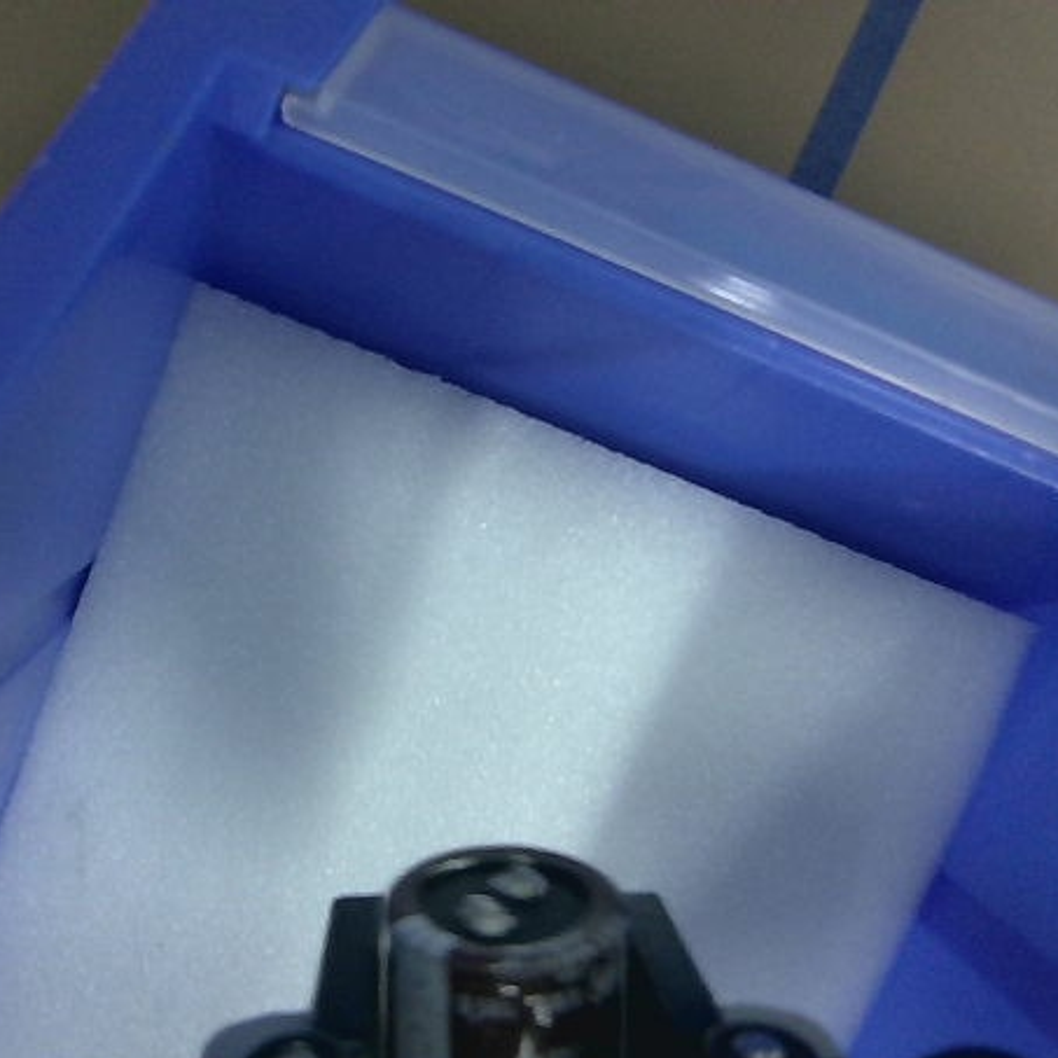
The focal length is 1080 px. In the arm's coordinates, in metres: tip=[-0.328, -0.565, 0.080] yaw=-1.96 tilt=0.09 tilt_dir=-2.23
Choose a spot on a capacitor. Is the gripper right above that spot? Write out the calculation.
Capacitor: at (505, 993)
Going straight down, the gripper lands at: (446, 805)
Gap right in the image ≈ -0.006 m, after correcting for the viewing angle (in raw pixels, the point is right of the landing spot)
Gap up in the image ≈ 0.016 m, after correcting for the viewing angle (in raw pixels, the point is below the landing spot)
Image right, in the arm's axes = (cos(yaw), sin(yaw)) = (cos(-1.96), sin(-1.96)) = (-0.379, -0.925)
Image up, in the arm's axes = (-sin(yaw), cos(yaw)) = (0.925, -0.379)
Move = gap right · image right + gap up · image up = -0.006 · (-0.379, -0.925) + 0.016 · (0.925, -0.379) = (0.017, -0.001) m
New position = tip + move = (-0.328, -0.565) + (0.017, -0.001) = (-0.311, -0.566) m
Distance to move = √(0.017² + (-0.001)²) = 0.017 m
Lined up (within 0.02 m)? 0.017 < 0.02, so yes
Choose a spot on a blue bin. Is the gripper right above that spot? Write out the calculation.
Blue bin: at (17, 468)
Going straight down, the gripper lands at: (446, 805)
Gap right in the image ≈ -0.065 m
Gap up in the image ≈ 0.074 m
Image right, in the arm's axes = (cos(yaw), sin(yaw)) = (cos(-1.96), sin(-1.96)) = (-0.379, -0.925)
Image up, in the arm's axes = (-sin(yaw), cos(yaw)) = (0.925, -0.379)
Move = gap right · image right + gap up · image up = -0.065 · (-0.379, -0.925) + 0.074 · (0.925, -0.379) = (0.093, 0.032) m
New position = tip + move = (-0.328, -0.565) + (0.093, 0.032) = (-0.235, -0.533) m
Distance to move = √(0.093² + 0.032²) = 0.098 m
Lined up (within 0.02 m)? 0.098 ≥ 0.02, so no
